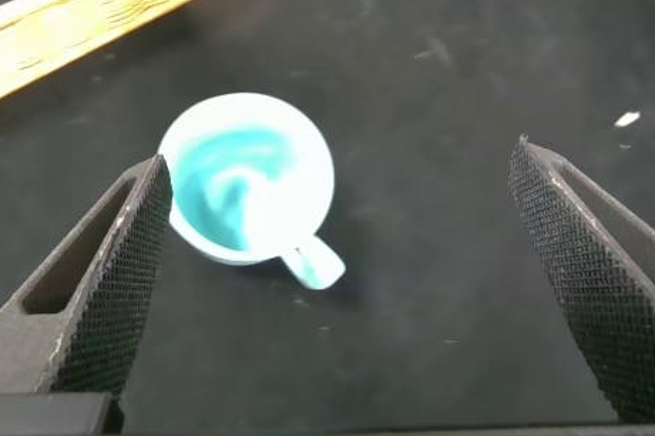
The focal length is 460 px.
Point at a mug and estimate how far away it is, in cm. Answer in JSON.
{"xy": [248, 195], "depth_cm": 29.9}
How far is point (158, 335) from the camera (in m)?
0.271
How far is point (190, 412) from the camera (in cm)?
26.3
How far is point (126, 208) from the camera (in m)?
0.097
